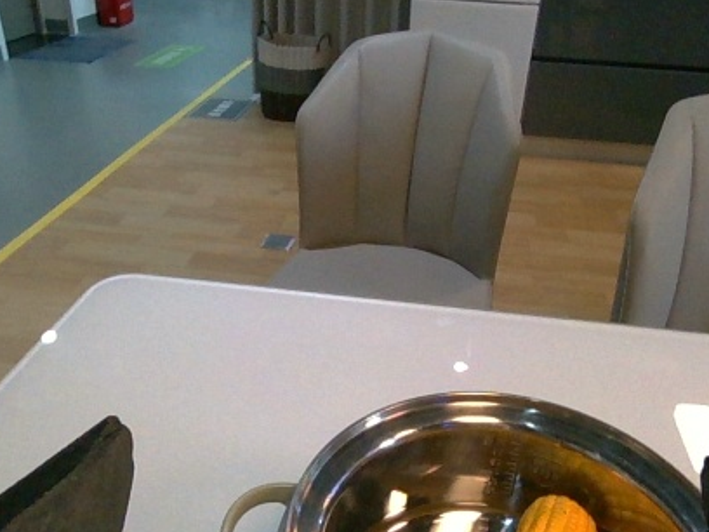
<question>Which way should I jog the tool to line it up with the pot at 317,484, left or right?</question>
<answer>Left</answer>
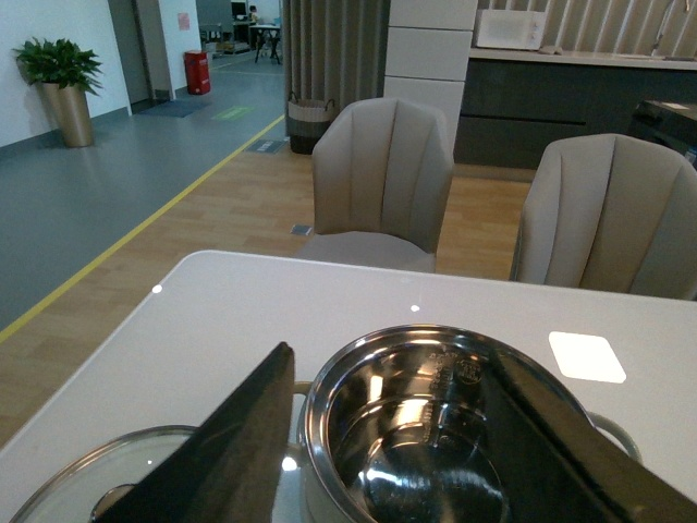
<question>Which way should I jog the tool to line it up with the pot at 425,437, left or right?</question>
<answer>Right</answer>
